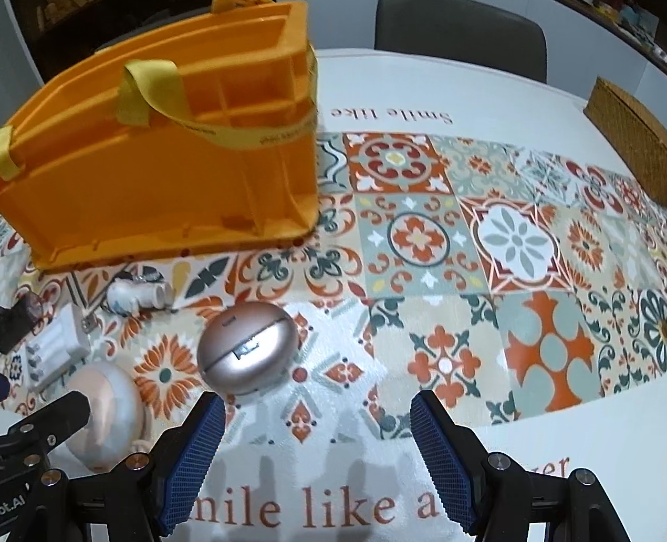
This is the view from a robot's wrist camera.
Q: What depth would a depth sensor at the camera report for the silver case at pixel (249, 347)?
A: around 17 cm
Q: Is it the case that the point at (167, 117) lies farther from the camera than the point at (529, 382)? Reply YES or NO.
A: NO
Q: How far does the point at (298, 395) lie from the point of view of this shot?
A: around 18 cm
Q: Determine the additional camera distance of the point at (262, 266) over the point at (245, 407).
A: around 5 cm
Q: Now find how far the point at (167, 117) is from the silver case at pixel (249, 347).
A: around 13 cm
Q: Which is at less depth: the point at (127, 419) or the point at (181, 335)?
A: the point at (127, 419)
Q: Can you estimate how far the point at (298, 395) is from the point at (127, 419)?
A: around 11 cm
